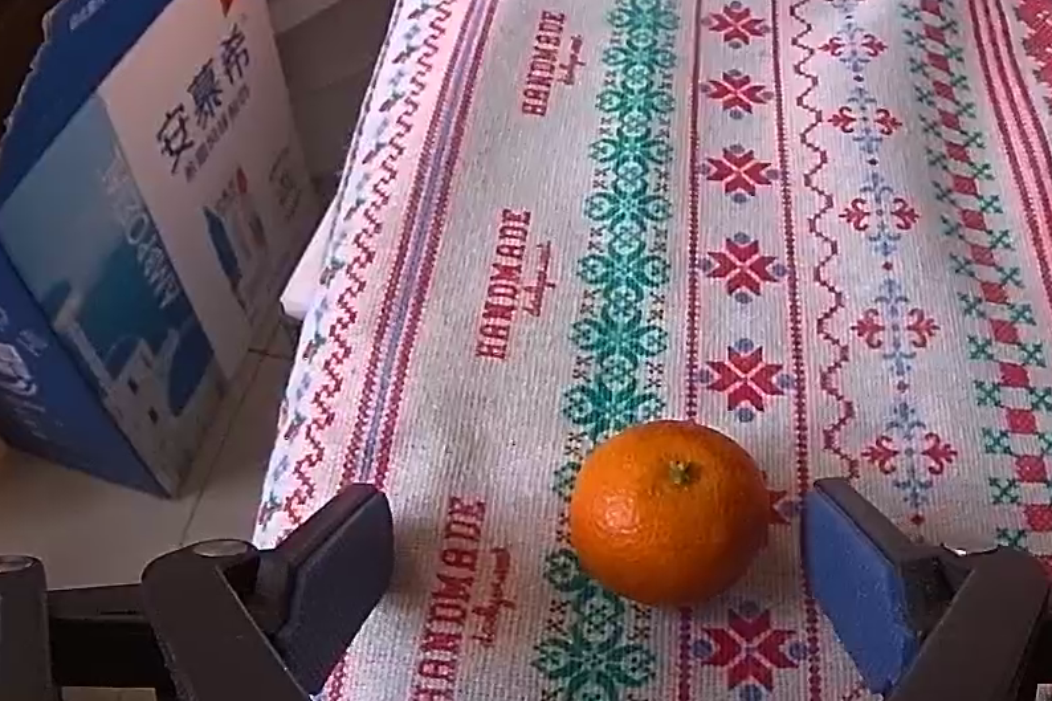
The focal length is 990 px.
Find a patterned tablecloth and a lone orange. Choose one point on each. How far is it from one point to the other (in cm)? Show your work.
Patterned tablecloth: pixel (734, 39), depth ~ 25.7 cm
Lone orange: pixel (671, 512), depth ~ 14.2 cm
Gap across the image ~ 9.9 cm
Depth gap = 25.7 - 14.2 = 11.5 cm
Straight-line distance = sqrt(gap across the image**2 + depth gap**2) = sqrt(9.9**2 + 11.5**2) = 15.2 cm
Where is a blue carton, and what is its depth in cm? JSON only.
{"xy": [72, 198], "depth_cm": 38.2}
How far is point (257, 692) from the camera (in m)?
0.072
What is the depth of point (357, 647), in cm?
14.6
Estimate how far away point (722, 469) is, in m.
0.148
